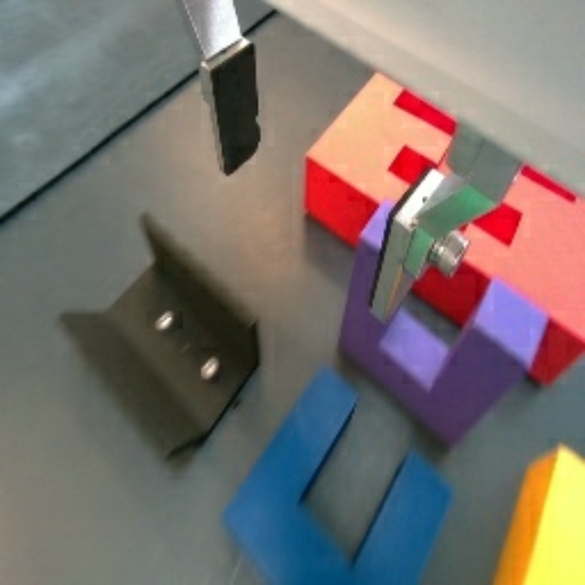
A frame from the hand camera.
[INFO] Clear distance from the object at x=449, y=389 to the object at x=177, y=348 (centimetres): 6.3 cm
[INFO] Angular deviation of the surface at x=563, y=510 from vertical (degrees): 89°
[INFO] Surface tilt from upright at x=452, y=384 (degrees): 0°
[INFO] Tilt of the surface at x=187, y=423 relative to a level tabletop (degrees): 53°
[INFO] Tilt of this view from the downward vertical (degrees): 35°
